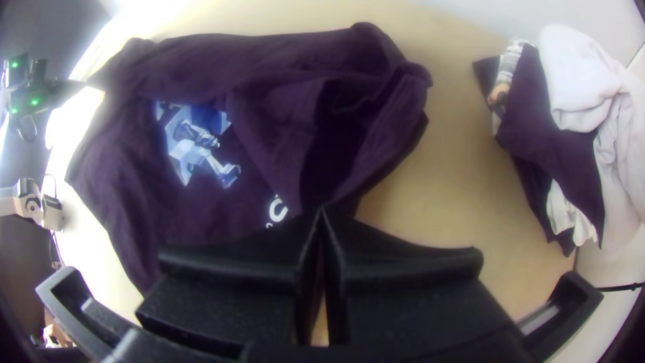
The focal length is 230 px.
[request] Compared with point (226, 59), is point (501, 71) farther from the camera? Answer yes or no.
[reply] No
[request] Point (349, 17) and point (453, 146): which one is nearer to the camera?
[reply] point (453, 146)
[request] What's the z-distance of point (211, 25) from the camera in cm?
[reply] 35.2
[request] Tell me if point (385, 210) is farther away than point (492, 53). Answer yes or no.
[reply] No
